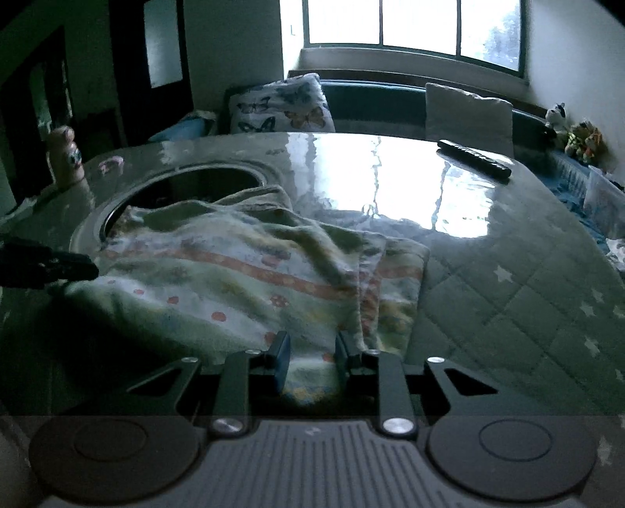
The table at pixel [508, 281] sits 219 millimeters from the camera.
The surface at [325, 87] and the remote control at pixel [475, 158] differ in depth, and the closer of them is the remote control at pixel [475, 158].
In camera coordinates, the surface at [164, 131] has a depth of 1412 millimeters.
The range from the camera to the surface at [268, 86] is 1553 millimeters.
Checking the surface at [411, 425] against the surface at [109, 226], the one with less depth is the surface at [411, 425].
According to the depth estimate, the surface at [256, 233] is 221 millimeters from the camera.
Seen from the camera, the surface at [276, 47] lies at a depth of 1574 millimeters.
